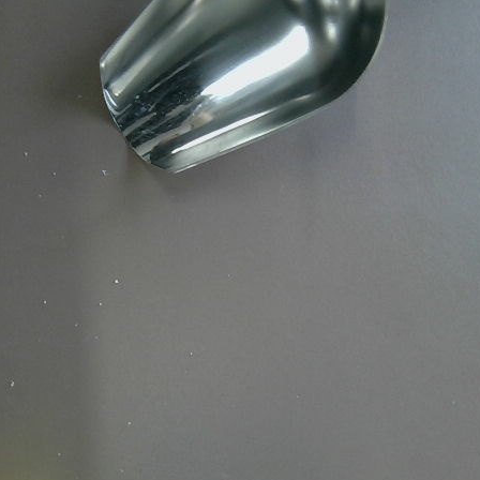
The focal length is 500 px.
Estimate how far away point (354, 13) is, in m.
0.241
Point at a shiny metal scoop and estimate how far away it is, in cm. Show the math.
Pixel: (236, 68)
Endpoints: (100, 77), (359, 77)
Span in the image = 359 - 100 = 259 px
Real span ≈ 13.1 cm
Depth = focal length × real span / span in the image = 500 × 13.1 / 259 = 25.3 cm
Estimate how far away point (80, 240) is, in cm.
28.3
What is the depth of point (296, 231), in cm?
28.8
